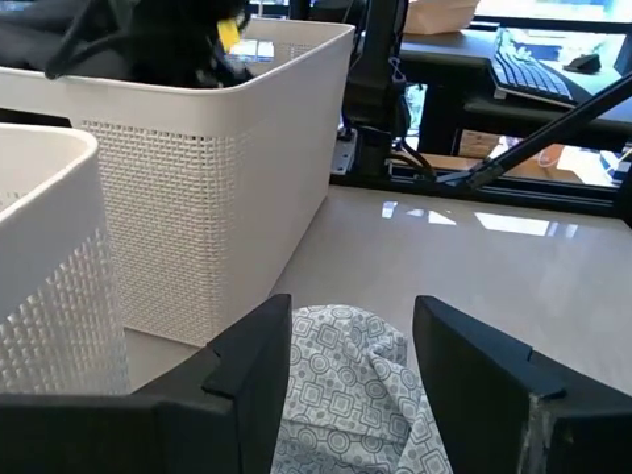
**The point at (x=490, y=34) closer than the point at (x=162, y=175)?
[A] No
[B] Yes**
[A] No

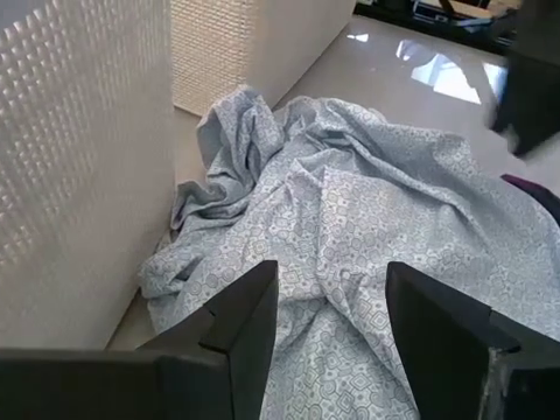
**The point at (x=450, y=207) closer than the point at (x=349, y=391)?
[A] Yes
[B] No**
[B] No

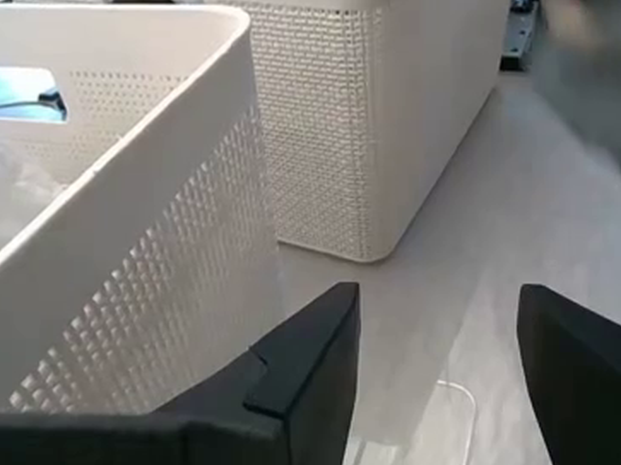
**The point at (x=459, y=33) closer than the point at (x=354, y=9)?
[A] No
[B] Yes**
[A] No

